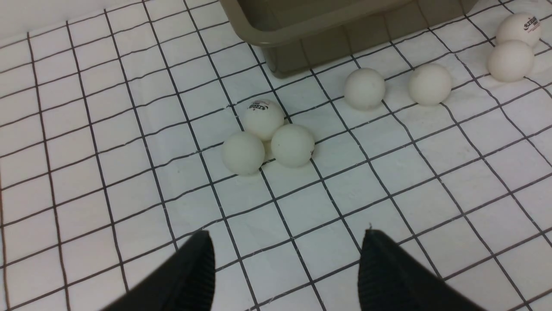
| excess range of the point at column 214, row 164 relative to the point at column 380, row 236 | 26 cm. |
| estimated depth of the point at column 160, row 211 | 35 cm. |
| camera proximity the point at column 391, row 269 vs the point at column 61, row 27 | The point at column 391, row 269. |
